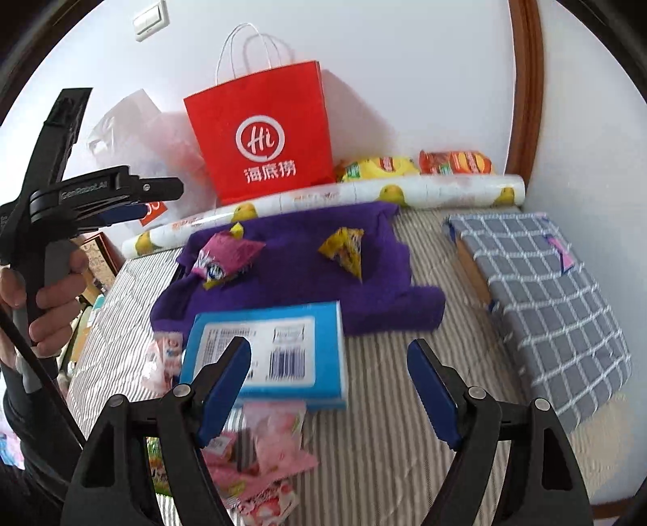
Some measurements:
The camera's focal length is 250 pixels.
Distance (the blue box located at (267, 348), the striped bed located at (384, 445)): 13.9 centimetres.
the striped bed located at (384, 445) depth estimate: 18.2 centimetres.
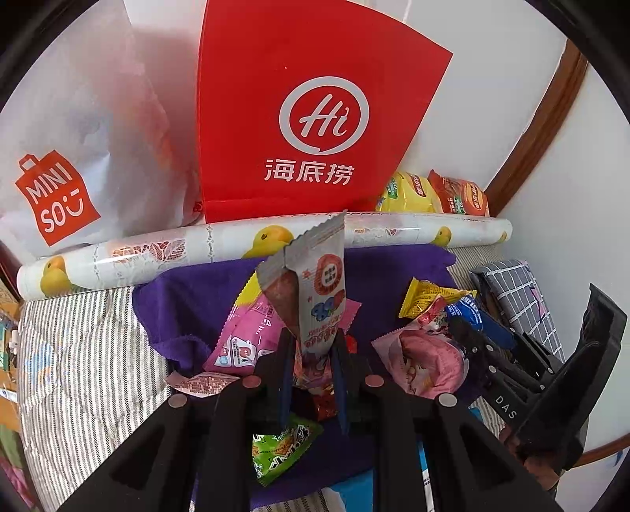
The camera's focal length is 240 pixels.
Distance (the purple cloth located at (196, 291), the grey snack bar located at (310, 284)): 16.3 centimetres.
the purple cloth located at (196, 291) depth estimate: 20.7 centimetres.
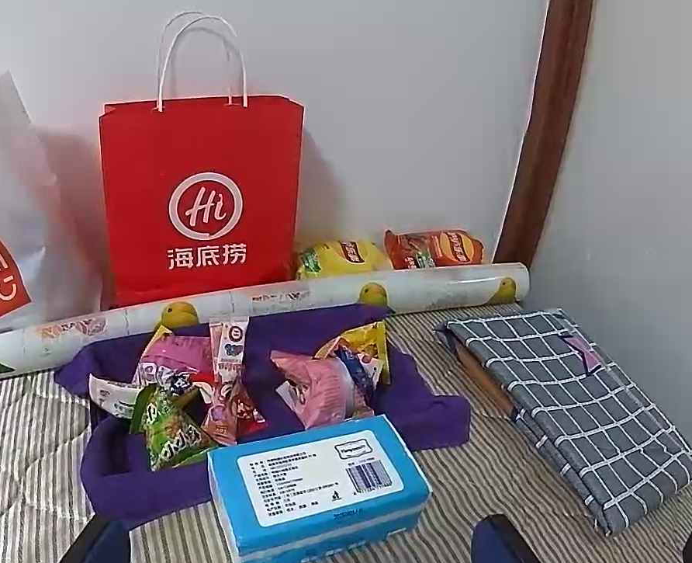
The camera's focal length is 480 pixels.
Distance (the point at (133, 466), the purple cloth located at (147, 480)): 5.5 centimetres.
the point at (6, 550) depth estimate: 26.8 centimetres.
